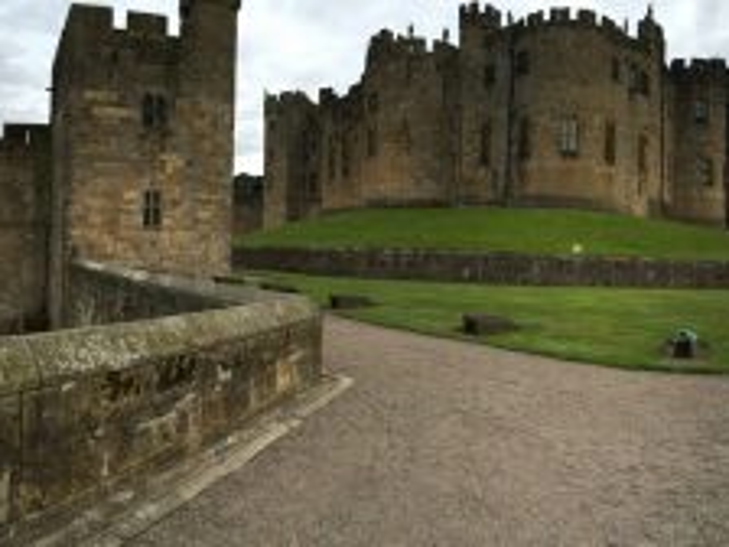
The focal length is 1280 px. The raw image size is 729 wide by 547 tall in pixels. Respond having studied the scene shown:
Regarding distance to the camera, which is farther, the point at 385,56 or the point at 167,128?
the point at 385,56

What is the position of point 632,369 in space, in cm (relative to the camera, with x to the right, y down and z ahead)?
(342, 122, 1647)

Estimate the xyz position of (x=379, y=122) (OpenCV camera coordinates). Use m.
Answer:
(0.66, -6.95, 59.04)

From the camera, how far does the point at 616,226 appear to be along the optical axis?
49104mm

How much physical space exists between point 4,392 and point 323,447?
352 cm

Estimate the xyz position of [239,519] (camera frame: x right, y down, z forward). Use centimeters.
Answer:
(-71, 138, 720)

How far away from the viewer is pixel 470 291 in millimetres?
32735

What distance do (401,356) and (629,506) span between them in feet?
27.7

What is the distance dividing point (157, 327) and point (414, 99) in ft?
165

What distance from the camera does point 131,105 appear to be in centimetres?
2629

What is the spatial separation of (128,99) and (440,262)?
1496 centimetres

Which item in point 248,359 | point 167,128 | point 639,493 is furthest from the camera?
point 167,128

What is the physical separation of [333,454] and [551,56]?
4534 cm

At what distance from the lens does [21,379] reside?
21.1 ft

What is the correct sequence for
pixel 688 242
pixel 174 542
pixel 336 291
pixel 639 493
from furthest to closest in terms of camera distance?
pixel 688 242 > pixel 336 291 > pixel 639 493 > pixel 174 542

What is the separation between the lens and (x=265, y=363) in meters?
10.4

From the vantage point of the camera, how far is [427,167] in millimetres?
57779

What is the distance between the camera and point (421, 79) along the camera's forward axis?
57646 millimetres

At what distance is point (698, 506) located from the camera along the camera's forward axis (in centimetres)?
797

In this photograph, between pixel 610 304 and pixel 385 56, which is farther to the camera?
pixel 385 56

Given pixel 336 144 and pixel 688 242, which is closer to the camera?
pixel 688 242

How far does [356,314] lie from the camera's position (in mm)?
23910

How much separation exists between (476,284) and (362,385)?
78.4 feet
